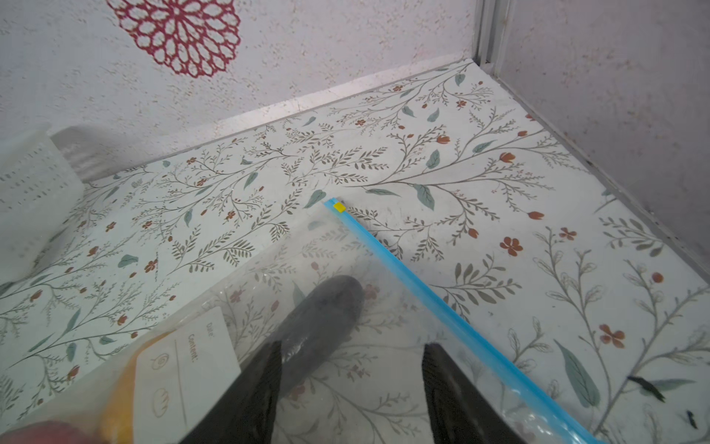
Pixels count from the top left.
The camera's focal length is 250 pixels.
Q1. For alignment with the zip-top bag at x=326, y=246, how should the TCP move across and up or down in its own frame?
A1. The sideways and vertical offset from the gripper's axis to the zip-top bag at x=326, y=246 is 0.03 meters to the left and 0.06 meters down.

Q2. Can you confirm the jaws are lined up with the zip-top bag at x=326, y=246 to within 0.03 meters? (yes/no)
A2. no

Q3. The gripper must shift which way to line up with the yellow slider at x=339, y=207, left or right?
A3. For the yellow slider at x=339, y=207, it's left.

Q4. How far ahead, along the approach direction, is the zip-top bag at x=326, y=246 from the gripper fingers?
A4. About 0.16 meters.

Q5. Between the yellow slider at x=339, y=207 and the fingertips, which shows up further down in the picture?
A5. The fingertips are further down in the picture.

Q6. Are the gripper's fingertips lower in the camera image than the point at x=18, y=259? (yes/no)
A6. Yes.

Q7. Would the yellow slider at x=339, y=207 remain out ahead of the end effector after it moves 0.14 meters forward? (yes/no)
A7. yes

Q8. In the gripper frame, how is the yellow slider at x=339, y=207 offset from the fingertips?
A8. It's 0.01 meters to the left, 0.03 meters down and 0.18 meters forward.

